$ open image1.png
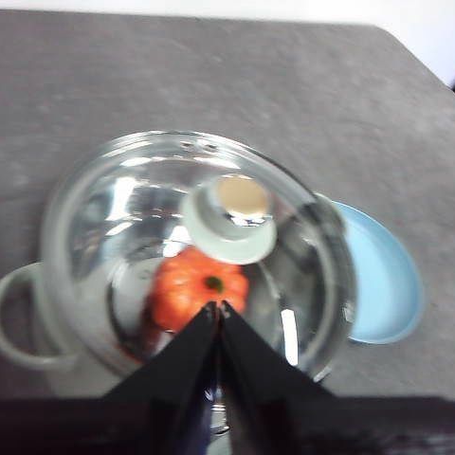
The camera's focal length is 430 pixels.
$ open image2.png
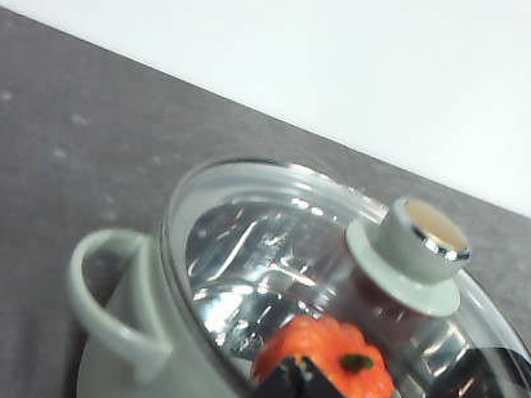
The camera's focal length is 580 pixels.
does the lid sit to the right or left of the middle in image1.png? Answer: left
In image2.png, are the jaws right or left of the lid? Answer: left
